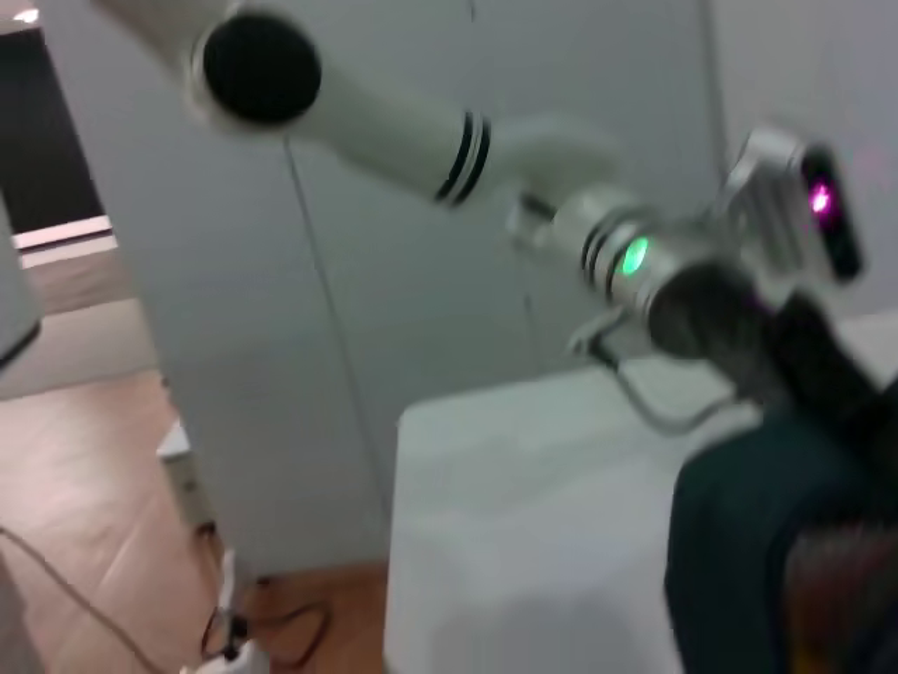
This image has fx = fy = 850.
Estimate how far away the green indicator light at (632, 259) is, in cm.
45.6
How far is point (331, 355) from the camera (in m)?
1.687
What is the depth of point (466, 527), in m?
0.600
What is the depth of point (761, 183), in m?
0.453
